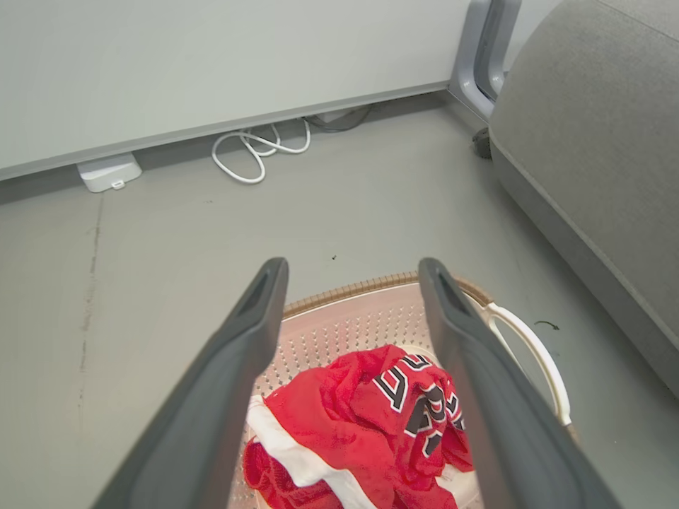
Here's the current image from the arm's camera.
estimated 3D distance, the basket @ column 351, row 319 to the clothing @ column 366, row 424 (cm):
10.7
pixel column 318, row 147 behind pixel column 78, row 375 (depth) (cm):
25.8
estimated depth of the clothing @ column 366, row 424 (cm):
28.8
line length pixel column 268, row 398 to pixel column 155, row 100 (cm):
48.9
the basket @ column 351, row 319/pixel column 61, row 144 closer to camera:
basket @ column 351, row 319
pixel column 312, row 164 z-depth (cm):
67.1
